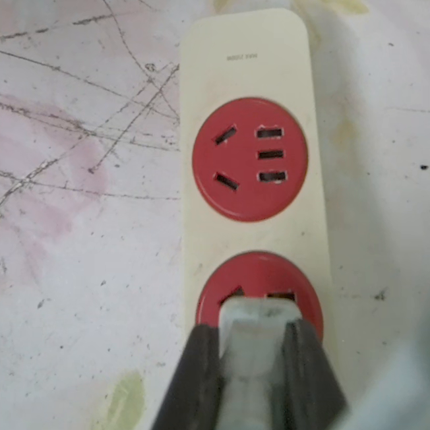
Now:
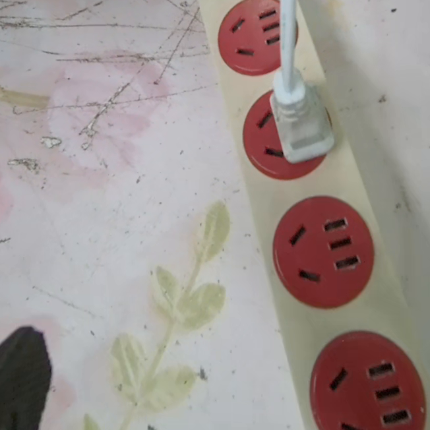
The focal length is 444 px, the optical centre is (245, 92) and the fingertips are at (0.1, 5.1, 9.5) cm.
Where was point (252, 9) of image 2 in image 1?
[249, 117]
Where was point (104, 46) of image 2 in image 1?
[37, 95]
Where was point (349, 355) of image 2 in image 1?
out of view
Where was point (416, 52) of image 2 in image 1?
out of view
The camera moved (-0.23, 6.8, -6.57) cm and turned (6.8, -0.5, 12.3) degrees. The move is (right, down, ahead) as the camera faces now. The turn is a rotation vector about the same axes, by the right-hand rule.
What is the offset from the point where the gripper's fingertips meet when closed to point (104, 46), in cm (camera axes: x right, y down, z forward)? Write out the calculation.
Match in image 1: (37, 95)
Lens distortion: small
Without the rotation = (37, 95) rotated by (-6.8, 0.5, -12.3) degrees = (50, 192)
Shift in y = 192 − 46 = 146 px
Pixels from centre = 192 − 92 = 100 px
Depth = (focal length × move down − pixels from centre × move ahead) / shift = (444 × 6.8 − 100 × (-6.57)) / 146 = (3019.2 − (-657)) / 146 = 3676.2 / 146 = 25.2 cm
Right of the camera ≈ -8.0 cm
Down from the camera ≈ -2.4 cm
Offset = (right, down, depth) − fingertips = (-8.0, -2.4, 25.2) − (0.1, 5.1, 9.5) = (-8.1, -7.5, 15.7) cm
If I closed now, would that point be between the fingertips? no
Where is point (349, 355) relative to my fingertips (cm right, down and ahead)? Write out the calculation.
Match in image 1: out of view, so can't triangulate
Estimated depth ≈ 15.3 cm
Right of the camera ≈ 3.6 cm
Down from the camera ≈ 8.5 cm
Offset = (right, down, depth) − fingertips = (3.6, 8.5, 15.3) − (0.1, 5.1, 9.5) = (3.5, 3.4, 5.8) cm
If I closed now, would that point be between the fingertips? no
